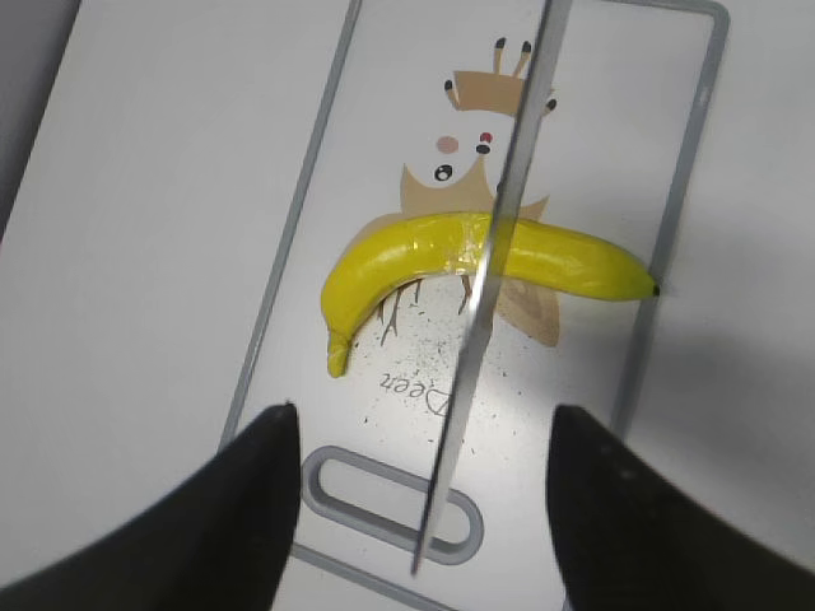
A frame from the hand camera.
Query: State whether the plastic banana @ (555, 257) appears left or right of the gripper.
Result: right
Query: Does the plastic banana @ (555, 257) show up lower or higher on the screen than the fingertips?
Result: higher
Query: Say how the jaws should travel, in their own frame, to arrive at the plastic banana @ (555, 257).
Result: right 70 mm / down 25 mm / forward 203 mm
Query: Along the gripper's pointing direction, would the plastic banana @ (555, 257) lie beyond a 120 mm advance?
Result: yes
